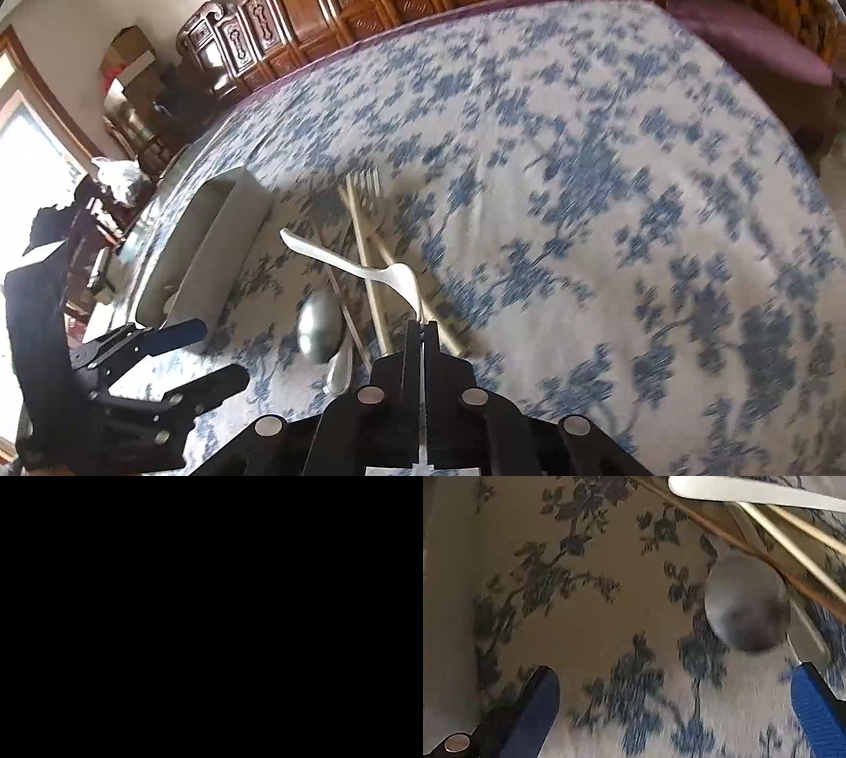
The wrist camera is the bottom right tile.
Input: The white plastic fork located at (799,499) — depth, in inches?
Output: 6.5 inches
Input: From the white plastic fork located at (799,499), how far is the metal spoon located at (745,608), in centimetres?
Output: 6.0 centimetres
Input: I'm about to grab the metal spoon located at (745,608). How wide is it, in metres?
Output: 0.043 metres
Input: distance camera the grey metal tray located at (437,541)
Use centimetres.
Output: 13.4 centimetres
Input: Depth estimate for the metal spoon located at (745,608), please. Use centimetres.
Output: 17.3 centimetres
